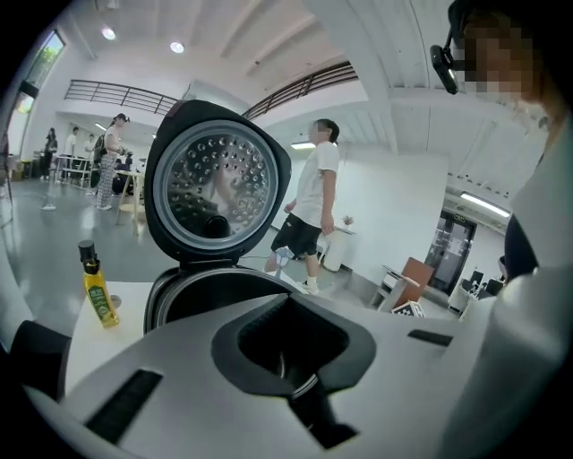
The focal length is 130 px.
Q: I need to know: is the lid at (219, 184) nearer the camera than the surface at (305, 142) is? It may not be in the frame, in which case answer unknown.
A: yes
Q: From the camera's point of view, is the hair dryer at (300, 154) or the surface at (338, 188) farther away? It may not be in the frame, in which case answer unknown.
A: unknown
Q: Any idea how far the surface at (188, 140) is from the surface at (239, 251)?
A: approximately 9.1 in
